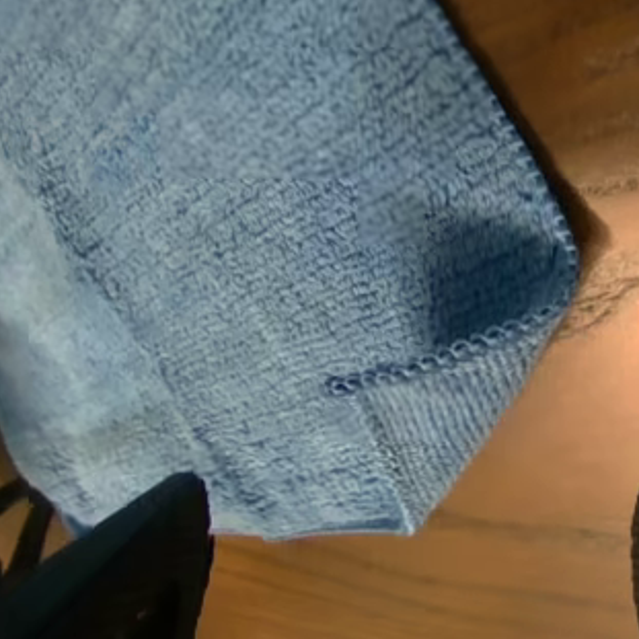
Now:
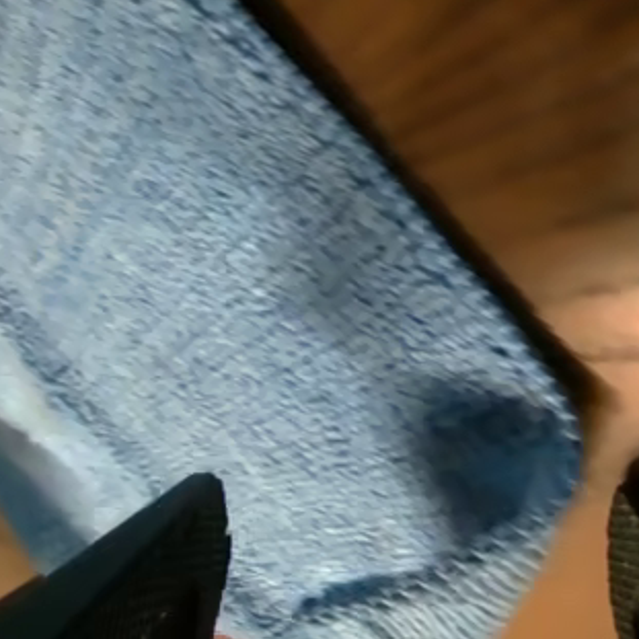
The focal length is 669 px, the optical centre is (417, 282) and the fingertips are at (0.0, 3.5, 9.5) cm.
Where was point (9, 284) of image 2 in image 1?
[57, 161]
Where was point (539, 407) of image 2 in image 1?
[548, 244]
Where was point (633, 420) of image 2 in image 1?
[624, 251]
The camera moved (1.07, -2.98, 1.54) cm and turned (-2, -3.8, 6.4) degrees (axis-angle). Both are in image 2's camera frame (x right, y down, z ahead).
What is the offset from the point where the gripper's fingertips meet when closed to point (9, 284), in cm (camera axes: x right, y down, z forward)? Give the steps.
Match in image 1: (57, 161)
Lens distortion: small
With the camera's turn undone = (57, 161) rotated by (2, 3.8, -6.4) degrees = (98, 179)
Parallax in y = 179 - 284 = -105 px
Pixels from centre = 179 - 282 = -103 px
Depth = (focal length * move down - pixels from centre * move ahead) / parallax = (669 * (-2.98) - (-103) * 1.54) / (-105) = (-1993.62 - (-158.62)) / (-105) = -1835 / (-105) = 17.5 cm
Right of the camera = (x - centre x) * depth / focal length = (9 - 417) * 17.5 / 669 = -10.7 cm
Down from the camera = (y - centre y) * depth / focal length = (284 - 282) * 17.5 / 669 = 0.1 cm
From the fingertips = (right, down, depth) - fingertips = (-10.7, 0.1, 17.5) - (0.0, 3.5, 9.5) = (-10.7, -3.4, 8.0) cm
Between the fingers? no
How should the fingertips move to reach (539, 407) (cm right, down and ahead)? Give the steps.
Match in image 1: (548, 244)
Lens distortion: small
With the camera's turn undone = (548, 244) rotated by (2, 3.8, -6.4) degrees = (589, 203)
Parallax in y = 203 - 407 = -204 px
Pixels from centre = 203 - 282 = -79 px
Depth = (focal length * move down - pixels from centre * move ahead) / parallax = (669 * (-2.98) - (-79) * 1.54) / (-204) = (-1993.62 - (-121.66)) / (-204) = -1871.96 / (-204) = 9.2 cm
Right of the camera = (x - centre x) * depth / focal length = (539 - 417) * 9.2 / 669 = 1.7 cm
Down from the camera = (y - centre y) * depth / focal length = (407 - 282) * 9.2 / 669 = 1.7 cm
From the fingertips = (right, down, depth) - fingertips = (1.7, 1.7, 9.2) - (0.0, 3.5, 9.5) = (1.7, -1.8, -0.3) cm
Between the fingers? maybe
